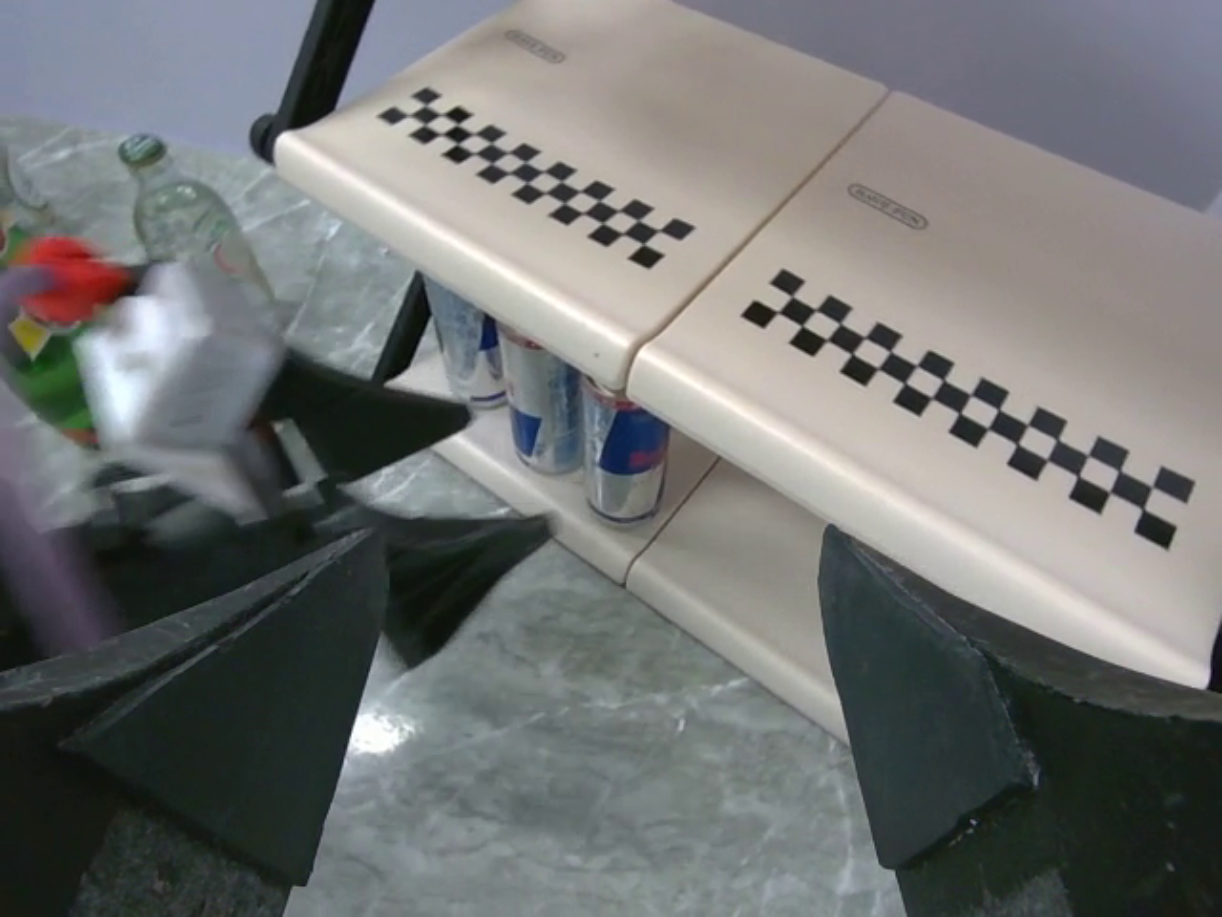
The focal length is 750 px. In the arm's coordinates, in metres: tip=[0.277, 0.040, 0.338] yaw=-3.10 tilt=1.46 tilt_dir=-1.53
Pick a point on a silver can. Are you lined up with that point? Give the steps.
Silver can: pixel (464, 329)
Where the gripper would land if lowered vertically: (616, 811)
Gap right in the picture ≈ -0.098 m
Gap up in the picture ≈ 0.263 m
Picture right, in the arm's axes = (cos(yaw), sin(yaw)) = (cos(-3.10), sin(-3.10)) = (-0.999, -0.042)
Picture up, in the arm's axes = (-sin(yaw), cos(yaw)) = (0.042, -0.999)
Move = gap right · picture right + gap up · picture up = -0.098 · (-0.999, -0.042) + 0.263 · (0.042, -0.999) = (0.109, -0.259) m
Target = tip + move = (0.277, 0.040) + (0.109, -0.259) = (0.386, -0.219) m
Distance to move = √(0.109² + (-0.259)²) = 0.281 m
Lined up (within 0.02 m)? 0.281 ≥ 0.02, so no
